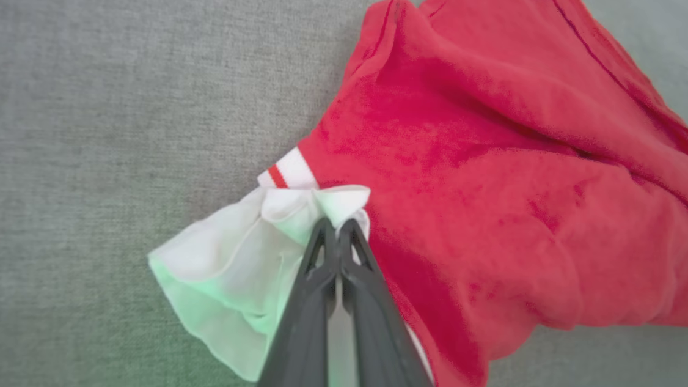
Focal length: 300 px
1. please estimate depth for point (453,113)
Point (453,113) sits about 5.6 in away.
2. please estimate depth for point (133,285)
Point (133,285) sits about 3.9 in away.
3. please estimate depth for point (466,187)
Point (466,187) sits about 5.5 in away.
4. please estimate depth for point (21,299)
Point (21,299) sits about 3.5 in away.
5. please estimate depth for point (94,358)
Point (94,358) sits about 3.7 in away.
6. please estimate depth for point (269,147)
Point (269,147) sits about 4.7 in away.
